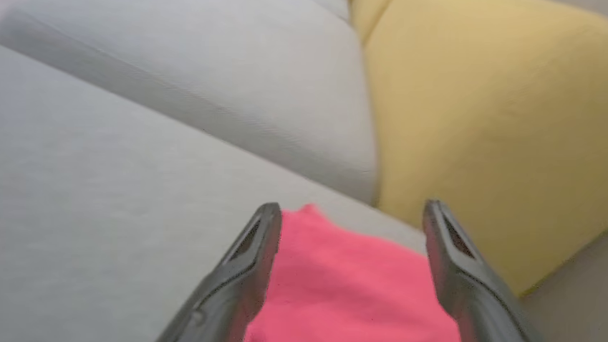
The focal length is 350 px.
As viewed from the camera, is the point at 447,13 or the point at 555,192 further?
the point at 447,13

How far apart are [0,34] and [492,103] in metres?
0.603

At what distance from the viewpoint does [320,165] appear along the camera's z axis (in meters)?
0.501

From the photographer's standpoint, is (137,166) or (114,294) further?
(137,166)

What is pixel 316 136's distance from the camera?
0.514 metres

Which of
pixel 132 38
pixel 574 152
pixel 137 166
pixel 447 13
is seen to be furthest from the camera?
pixel 447 13

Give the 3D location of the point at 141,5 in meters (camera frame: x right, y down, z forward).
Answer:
(-0.234, -0.240, 0.546)

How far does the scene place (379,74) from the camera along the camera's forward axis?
941 millimetres

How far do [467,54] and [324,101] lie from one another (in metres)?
0.237

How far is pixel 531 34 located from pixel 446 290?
470mm

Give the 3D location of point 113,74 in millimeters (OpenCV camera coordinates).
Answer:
(-229, -116, 458)

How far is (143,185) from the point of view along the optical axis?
0.825ft

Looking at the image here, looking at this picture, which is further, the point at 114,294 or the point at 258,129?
the point at 258,129

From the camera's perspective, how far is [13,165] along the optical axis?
0.711 ft

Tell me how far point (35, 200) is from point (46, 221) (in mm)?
16

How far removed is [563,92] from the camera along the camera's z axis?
1.259 feet

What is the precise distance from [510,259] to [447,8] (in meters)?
0.525

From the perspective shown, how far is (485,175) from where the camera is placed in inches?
17.46

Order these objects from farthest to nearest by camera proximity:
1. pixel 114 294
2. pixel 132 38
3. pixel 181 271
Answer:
pixel 132 38 → pixel 181 271 → pixel 114 294

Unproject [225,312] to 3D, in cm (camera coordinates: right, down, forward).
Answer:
(-1.6, 2.9, 7.3)

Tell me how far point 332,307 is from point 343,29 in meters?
1.119

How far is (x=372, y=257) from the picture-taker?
21.6 cm

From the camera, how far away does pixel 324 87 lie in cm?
64.4
